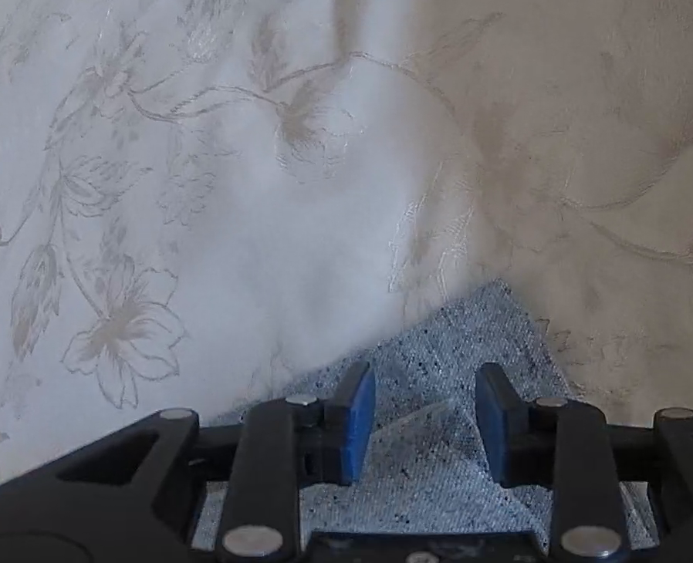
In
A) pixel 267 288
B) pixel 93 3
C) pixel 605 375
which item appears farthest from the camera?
pixel 93 3

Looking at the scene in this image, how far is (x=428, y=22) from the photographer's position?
0.715 feet

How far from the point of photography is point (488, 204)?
0.20 metres

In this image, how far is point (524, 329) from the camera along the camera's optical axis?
0.590ft

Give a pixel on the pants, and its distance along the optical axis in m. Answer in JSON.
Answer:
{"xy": [473, 325], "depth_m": 0.188}

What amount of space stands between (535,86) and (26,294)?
27.6 centimetres

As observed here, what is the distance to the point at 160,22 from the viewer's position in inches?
11.93

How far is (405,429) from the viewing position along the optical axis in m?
0.19

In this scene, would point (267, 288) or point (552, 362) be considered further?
point (267, 288)

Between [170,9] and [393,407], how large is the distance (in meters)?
0.26

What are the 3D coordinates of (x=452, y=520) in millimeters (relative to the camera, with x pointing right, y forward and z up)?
(32, 174, -78)

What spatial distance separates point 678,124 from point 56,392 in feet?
0.95

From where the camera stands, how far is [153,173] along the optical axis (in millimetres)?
269

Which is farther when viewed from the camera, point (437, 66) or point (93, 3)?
point (93, 3)

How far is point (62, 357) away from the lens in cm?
26.4

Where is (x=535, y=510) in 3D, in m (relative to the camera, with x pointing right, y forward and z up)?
(0.057, 0.162, -0.072)

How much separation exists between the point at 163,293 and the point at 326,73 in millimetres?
120

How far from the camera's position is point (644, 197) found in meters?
0.16
